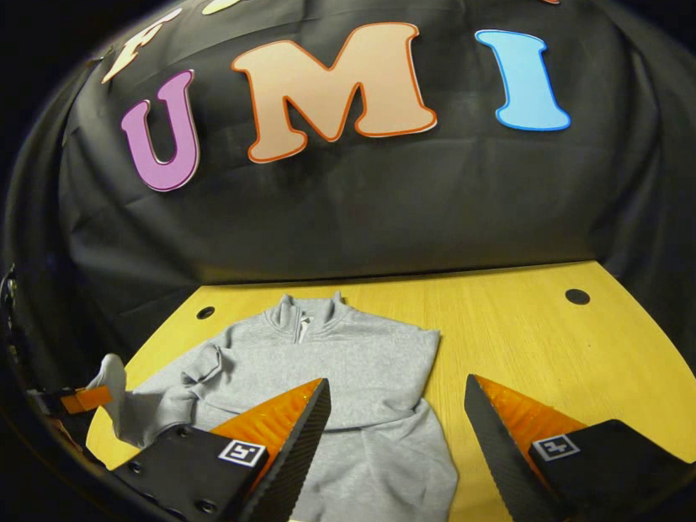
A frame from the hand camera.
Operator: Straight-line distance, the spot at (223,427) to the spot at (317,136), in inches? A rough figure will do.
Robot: 21 inches
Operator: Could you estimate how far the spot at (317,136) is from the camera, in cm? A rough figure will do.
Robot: 47 centimeters
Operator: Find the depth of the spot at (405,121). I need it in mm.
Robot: 442 millimeters
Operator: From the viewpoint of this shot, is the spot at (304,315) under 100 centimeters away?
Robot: Yes
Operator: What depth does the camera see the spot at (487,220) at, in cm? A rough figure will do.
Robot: 48 centimeters
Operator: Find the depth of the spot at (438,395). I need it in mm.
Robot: 301 millimeters
